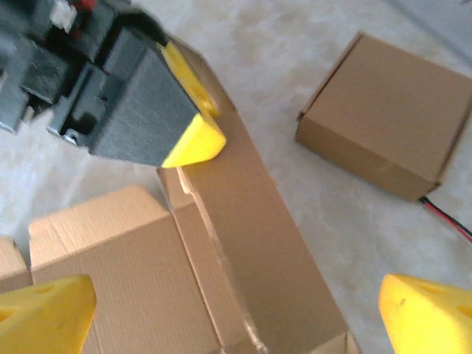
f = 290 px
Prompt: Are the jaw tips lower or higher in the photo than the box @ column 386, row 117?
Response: Lower.

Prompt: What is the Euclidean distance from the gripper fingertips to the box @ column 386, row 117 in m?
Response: 0.285 meters.

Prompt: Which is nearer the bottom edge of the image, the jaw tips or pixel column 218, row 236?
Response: The jaw tips.

